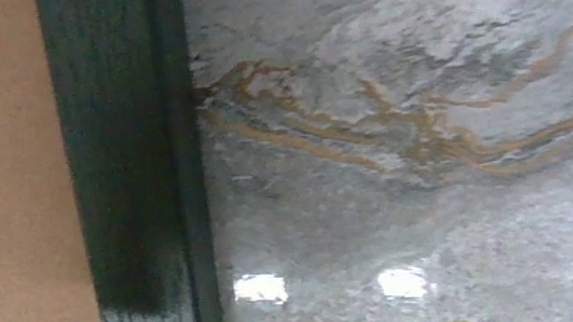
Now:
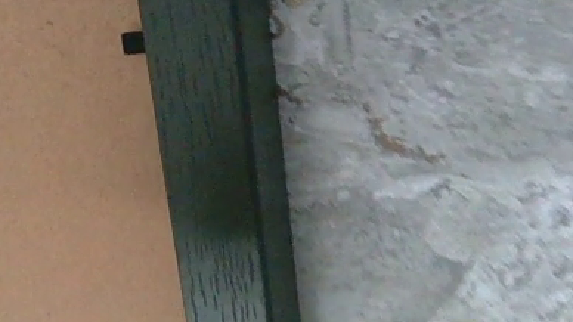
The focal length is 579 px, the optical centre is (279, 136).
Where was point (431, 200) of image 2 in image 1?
out of view
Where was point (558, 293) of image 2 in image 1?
out of view
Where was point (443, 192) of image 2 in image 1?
out of view
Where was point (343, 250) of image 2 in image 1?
out of view
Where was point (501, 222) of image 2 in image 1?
out of view
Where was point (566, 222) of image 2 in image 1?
out of view
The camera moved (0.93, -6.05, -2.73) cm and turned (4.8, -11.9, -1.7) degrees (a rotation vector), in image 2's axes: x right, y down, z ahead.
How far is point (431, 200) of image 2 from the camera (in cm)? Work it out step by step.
Match in image 1: out of view, so can't triangulate
Depth ≈ 12.7 cm
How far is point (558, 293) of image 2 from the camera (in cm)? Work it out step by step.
Match in image 1: out of view, so can't triangulate
Depth ≈ 12.6 cm
